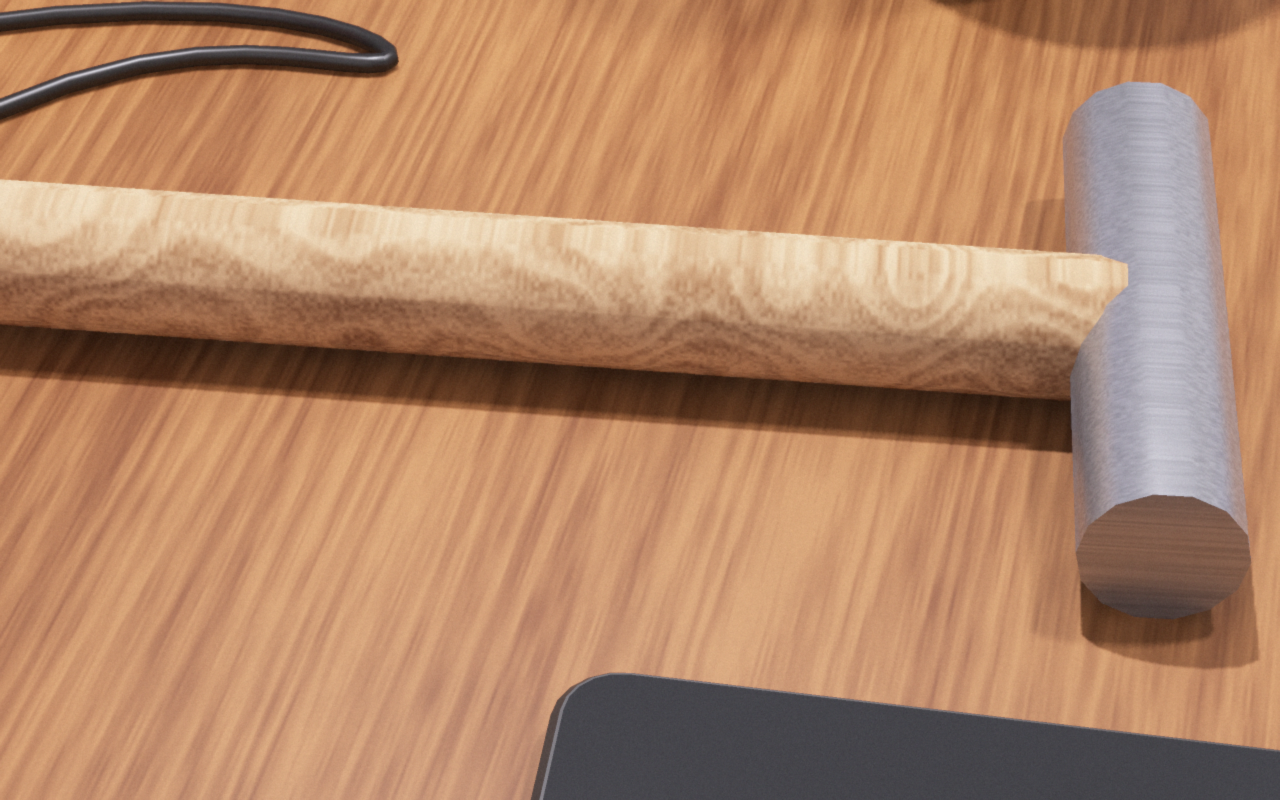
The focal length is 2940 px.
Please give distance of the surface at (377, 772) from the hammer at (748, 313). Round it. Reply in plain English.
Around 4 inches.
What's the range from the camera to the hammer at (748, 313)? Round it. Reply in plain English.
Looks like 19 inches.
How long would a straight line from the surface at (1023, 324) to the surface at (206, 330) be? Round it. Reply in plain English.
roughly 5 inches
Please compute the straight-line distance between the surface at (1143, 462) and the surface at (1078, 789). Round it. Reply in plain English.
Just about 2 inches.
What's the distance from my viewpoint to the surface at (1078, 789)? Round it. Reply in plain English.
Close to 17 inches.
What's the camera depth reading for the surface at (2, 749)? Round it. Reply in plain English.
That's 17 inches.
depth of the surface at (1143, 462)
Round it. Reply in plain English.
The depth is 18 inches.
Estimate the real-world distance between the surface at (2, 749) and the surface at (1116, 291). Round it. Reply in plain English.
Roughly 8 inches in a straight line.
